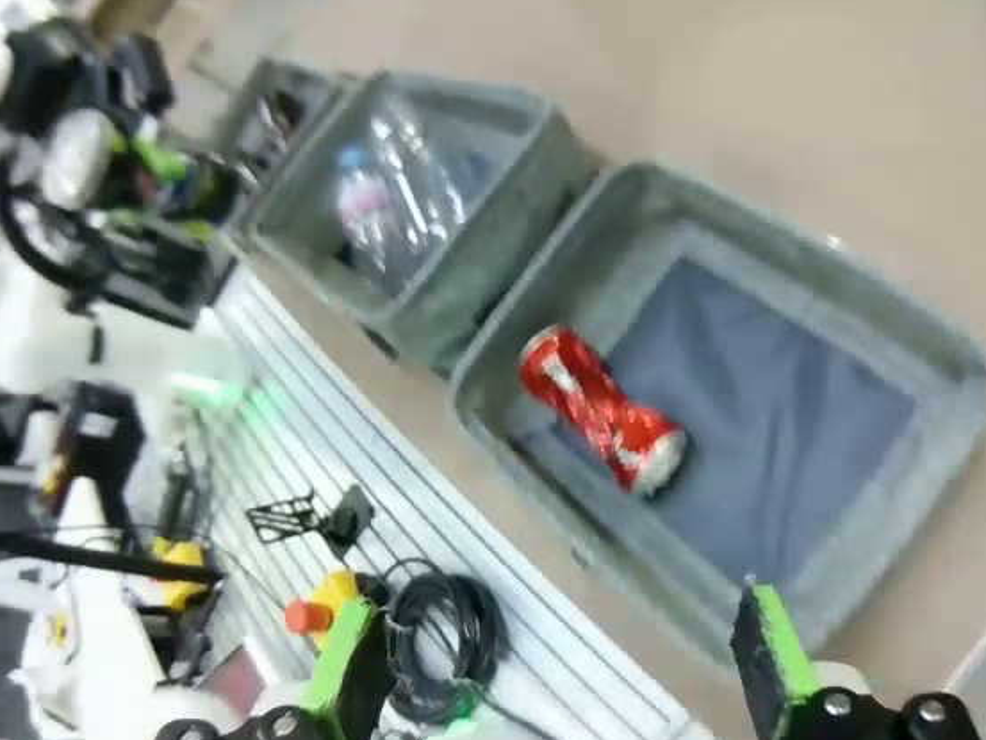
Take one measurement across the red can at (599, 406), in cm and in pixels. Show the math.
True size: about 12.8 cm
Edges: (531, 338), (670, 477)
Size in the image = sqrt((670 - 531)^2 + (477 - 338)^2) = 197 px
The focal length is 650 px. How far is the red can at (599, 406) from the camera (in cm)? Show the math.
Depth = focal length * true size / size in the image = 650 * 12.8 / 197 = 42.2 cm
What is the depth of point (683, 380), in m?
0.435
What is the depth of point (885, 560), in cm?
27.8
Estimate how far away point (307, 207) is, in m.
0.620
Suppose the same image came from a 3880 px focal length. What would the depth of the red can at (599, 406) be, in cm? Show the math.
Depth = focal length * true size / size in the image = 3880 * 12.8 / 197 = 252.1 cm
